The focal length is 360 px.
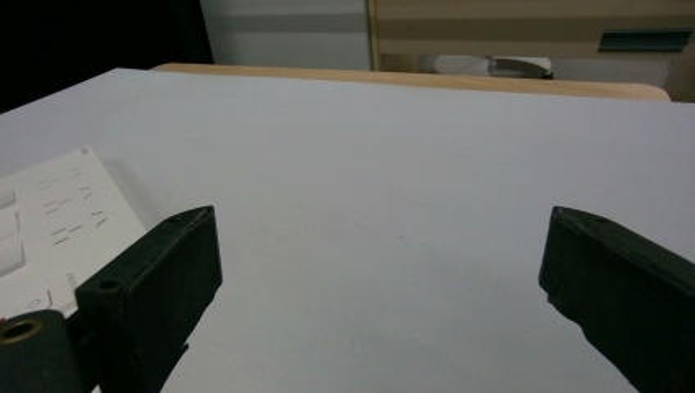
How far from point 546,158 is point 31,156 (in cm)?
50.8

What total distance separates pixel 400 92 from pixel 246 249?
262 millimetres

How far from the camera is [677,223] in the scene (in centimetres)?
20.2

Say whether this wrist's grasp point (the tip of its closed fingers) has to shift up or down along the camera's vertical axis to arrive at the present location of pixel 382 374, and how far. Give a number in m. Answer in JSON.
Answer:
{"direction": "down", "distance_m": 0.071}

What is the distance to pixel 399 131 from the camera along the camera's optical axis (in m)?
0.329

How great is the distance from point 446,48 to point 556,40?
0.380m

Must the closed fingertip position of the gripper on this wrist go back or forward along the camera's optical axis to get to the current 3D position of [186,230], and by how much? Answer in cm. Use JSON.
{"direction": "back", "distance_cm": 3.3}

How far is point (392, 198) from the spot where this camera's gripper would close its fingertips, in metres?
0.141

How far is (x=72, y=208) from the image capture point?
246 millimetres

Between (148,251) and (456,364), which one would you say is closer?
(148,251)

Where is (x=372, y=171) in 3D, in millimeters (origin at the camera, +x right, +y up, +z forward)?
(21, 20, 284)

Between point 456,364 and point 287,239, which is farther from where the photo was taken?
point 287,239

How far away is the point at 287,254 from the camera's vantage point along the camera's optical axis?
22.1 cm

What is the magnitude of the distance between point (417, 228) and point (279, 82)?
33.1cm

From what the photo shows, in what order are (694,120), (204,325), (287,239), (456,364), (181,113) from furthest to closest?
(181,113), (694,120), (287,239), (204,325), (456,364)

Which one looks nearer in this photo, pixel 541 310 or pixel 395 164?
pixel 541 310

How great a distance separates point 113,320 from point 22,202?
0.288 meters

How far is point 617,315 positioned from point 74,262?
24.7cm

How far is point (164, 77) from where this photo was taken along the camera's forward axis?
0.558 m

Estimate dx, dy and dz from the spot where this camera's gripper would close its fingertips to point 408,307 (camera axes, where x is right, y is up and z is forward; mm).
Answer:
(23, -50, 68)

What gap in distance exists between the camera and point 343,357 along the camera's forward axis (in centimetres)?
16.3

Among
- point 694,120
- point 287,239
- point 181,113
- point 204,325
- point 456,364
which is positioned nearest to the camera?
point 456,364

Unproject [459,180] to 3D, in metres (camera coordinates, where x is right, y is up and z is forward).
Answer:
(0.082, 0.011, 0.260)

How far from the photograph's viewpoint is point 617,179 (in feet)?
0.788

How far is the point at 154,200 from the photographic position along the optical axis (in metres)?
0.286

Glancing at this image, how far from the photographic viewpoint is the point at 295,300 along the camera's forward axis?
19.2 centimetres

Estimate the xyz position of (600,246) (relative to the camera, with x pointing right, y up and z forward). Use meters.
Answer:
(0.052, -0.010, 0.073)
